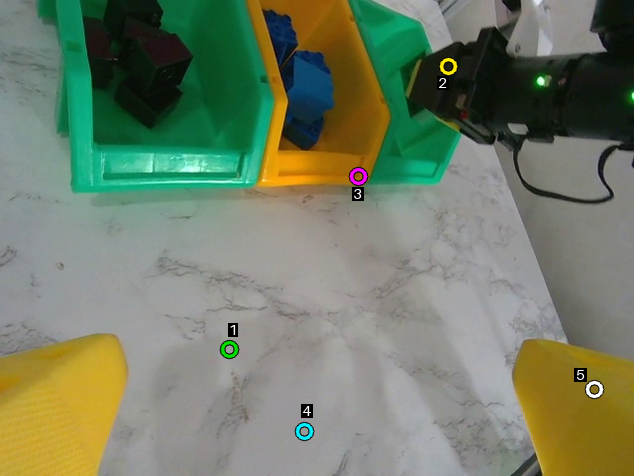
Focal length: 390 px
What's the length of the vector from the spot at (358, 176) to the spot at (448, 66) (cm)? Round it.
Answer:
12 centimeters
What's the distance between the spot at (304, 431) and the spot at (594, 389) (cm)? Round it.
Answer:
25 centimeters
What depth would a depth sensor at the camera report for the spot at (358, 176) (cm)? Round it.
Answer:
35 centimeters
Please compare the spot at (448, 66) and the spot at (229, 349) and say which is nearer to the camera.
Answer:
the spot at (229, 349)
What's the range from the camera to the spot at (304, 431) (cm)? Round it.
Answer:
28 centimeters
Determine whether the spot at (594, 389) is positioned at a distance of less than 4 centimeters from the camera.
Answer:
no
